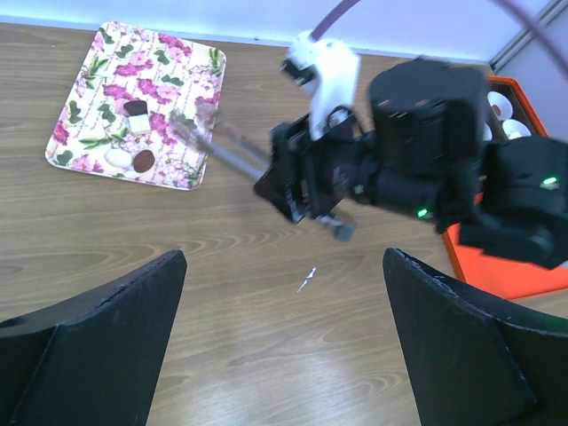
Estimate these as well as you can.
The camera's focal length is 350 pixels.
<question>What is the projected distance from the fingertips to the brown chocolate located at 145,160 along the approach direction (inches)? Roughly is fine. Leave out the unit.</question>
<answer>12</answer>
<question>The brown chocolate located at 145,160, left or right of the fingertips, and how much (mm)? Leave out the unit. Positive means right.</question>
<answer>-204</answer>
